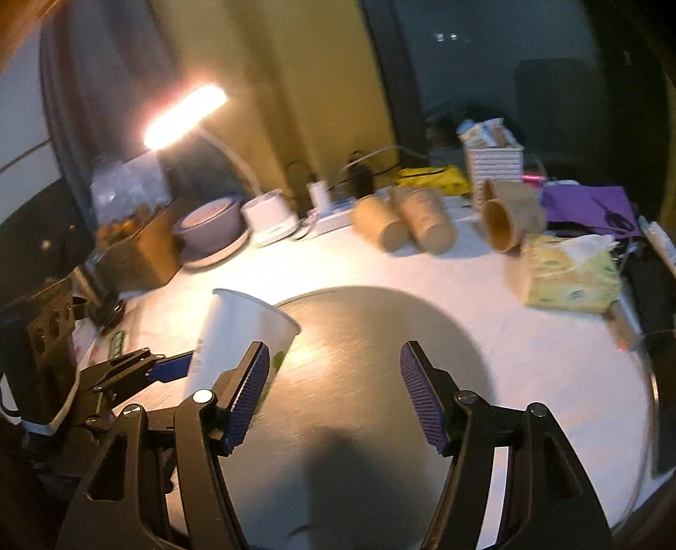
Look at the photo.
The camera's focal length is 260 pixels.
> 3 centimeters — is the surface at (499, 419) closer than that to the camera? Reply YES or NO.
NO
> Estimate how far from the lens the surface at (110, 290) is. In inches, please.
About 18.9 inches.
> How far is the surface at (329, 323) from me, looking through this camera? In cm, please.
The surface at (329, 323) sits about 29.9 centimeters away.
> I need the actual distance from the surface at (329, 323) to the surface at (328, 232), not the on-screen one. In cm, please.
Looks like 23.0 centimeters.
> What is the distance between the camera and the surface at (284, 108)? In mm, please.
It's about 420 millimeters away.
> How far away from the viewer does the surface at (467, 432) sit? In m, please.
Around 0.057 meters.
